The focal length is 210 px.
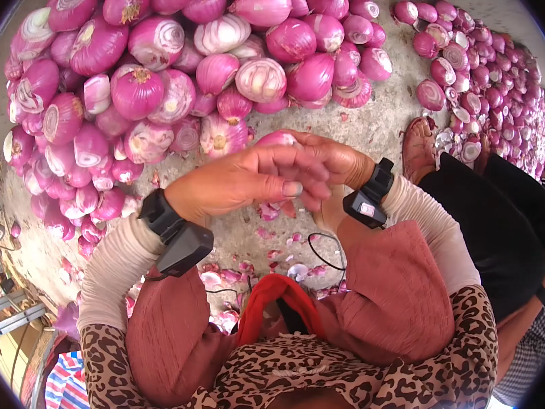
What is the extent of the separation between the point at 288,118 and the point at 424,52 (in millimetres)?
438

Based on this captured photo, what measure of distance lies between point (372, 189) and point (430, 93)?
0.376m

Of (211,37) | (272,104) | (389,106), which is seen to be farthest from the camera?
(389,106)

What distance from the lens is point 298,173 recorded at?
0.219 metres

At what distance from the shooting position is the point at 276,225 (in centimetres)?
54.9

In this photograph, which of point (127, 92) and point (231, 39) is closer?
point (127, 92)

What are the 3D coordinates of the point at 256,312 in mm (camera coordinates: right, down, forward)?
(-26, 186, 324)

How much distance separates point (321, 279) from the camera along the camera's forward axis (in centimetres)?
65.5

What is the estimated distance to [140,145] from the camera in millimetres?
290

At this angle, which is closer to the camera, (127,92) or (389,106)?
(127,92)

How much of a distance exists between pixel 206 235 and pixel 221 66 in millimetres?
230

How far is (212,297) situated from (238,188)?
0.622m

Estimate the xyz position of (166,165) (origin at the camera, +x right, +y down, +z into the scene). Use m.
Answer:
(-0.253, -0.093, 0.449)

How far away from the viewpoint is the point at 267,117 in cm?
43.0

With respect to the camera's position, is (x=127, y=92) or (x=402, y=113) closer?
(x=127, y=92)

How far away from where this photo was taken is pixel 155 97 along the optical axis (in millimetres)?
214

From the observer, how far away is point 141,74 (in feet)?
0.598

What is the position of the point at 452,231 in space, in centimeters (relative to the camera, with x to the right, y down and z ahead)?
(26.7, 4.3, 22.3)

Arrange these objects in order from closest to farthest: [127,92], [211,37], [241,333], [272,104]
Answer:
[127,92]
[211,37]
[241,333]
[272,104]

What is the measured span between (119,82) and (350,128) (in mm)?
472

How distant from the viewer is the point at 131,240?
0.189 meters

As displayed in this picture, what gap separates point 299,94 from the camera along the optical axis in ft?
1.001

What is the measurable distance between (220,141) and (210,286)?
1.516 ft
